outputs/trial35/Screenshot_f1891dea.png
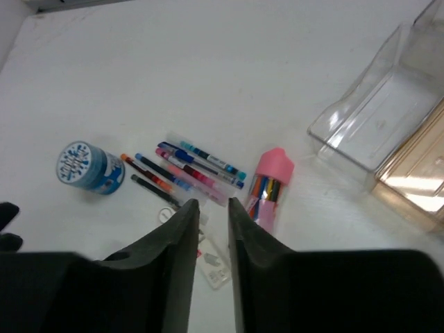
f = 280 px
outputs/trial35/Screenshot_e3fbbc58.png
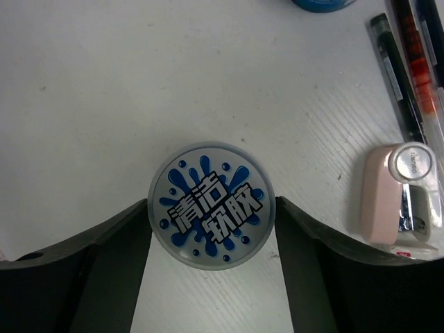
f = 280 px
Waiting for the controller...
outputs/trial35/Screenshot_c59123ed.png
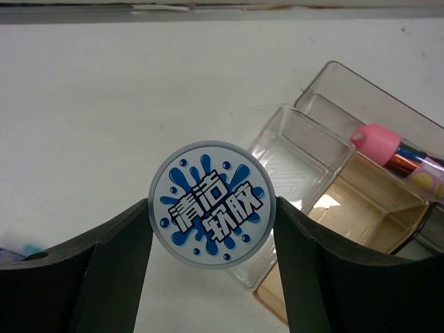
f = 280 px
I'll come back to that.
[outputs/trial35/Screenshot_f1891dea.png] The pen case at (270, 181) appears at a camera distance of 31cm.
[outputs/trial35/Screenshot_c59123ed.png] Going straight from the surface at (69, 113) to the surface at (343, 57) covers 36cm.
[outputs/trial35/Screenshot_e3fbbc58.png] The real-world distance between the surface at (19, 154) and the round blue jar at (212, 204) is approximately 18cm.
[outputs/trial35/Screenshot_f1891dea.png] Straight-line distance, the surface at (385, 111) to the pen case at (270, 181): 17cm.
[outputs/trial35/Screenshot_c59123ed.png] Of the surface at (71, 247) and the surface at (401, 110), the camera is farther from the surface at (401, 110).
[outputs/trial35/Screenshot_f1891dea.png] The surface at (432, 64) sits 31cm from the camera.
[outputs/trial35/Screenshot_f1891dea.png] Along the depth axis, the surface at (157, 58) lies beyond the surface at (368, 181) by 17cm.
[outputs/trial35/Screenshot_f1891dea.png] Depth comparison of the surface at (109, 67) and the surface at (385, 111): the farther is the surface at (109, 67).
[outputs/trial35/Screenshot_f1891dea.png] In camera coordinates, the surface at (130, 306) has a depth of 5cm.
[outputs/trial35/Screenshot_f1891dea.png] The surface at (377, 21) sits 37cm from the camera.
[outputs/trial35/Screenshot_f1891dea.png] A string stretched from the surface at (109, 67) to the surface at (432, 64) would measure 50cm.
